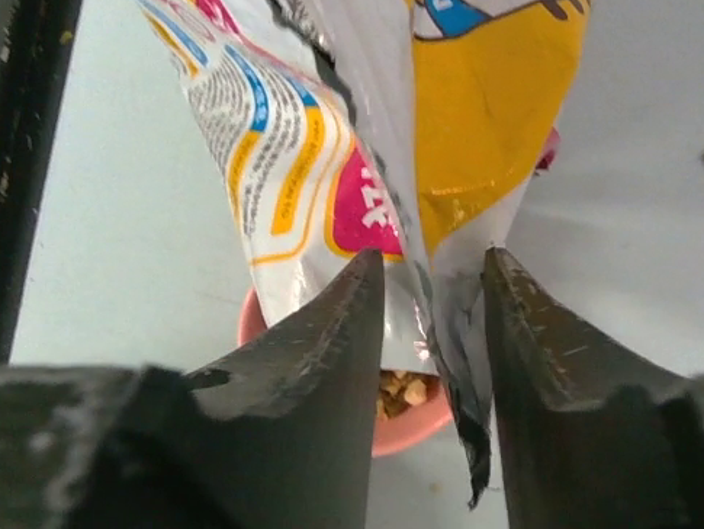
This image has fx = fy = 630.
Input: Find the left/right offset of the pink bowl at (402, 430) relative to the tips of the gripper. [centimetres] Leave out the unit. Count right as positive.
Output: -1.8
Input: Find the distance between the pink bowl at (402, 430) and the camera. [centimetres] Leave out the unit.
Output: 34.0
